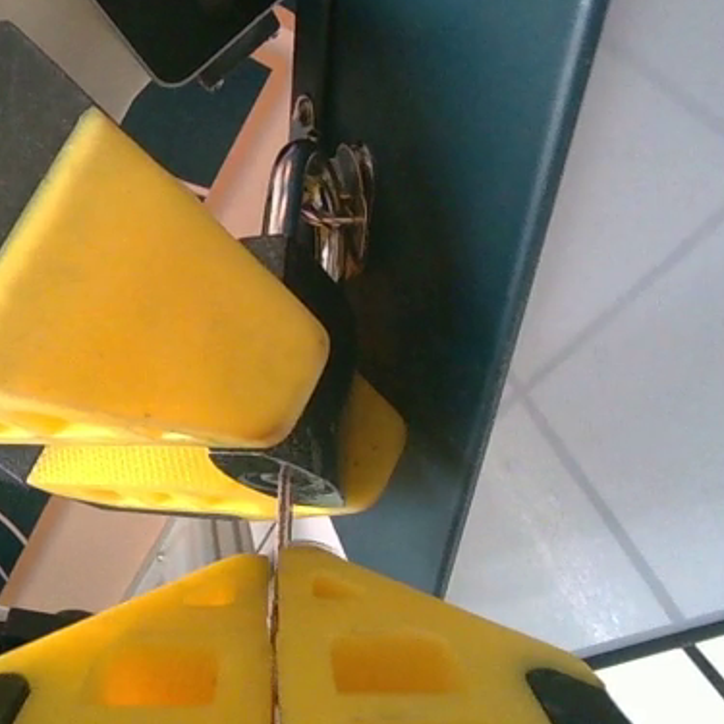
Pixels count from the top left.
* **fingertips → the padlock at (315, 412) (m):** 0.02
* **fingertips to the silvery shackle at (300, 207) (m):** 0.05
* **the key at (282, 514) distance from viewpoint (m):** 0.10
